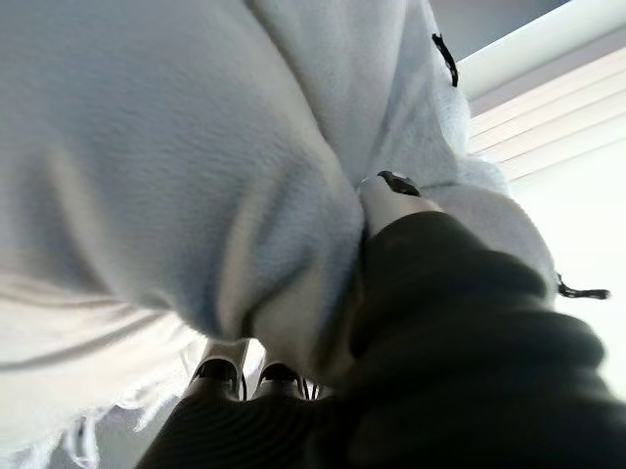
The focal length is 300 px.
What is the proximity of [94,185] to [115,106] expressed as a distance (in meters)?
0.016

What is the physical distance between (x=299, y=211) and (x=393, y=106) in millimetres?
56

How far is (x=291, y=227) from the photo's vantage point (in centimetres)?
6.2

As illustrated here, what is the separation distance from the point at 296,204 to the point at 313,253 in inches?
0.43

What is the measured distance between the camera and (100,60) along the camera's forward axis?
0.058m

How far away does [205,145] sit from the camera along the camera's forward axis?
0.061 metres

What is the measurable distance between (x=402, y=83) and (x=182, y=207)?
7.8 centimetres

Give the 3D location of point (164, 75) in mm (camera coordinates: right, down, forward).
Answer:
(-28, -33, 60)

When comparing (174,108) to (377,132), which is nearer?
(174,108)

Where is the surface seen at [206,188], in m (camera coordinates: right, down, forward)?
(-0.020, -0.011, 0.062)

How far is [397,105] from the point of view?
94 mm

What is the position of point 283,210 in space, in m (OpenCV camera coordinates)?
(-0.005, -0.006, 0.063)

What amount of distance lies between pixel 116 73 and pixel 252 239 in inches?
1.63

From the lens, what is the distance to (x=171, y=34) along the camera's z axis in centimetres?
6.0

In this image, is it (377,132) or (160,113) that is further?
(377,132)

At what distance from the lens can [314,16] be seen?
77 millimetres

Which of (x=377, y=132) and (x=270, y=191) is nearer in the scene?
(x=270, y=191)

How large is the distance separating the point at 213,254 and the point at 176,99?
0.032 metres

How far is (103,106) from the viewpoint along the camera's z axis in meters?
0.058

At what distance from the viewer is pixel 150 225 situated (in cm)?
6.3

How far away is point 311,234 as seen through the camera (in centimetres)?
6.3
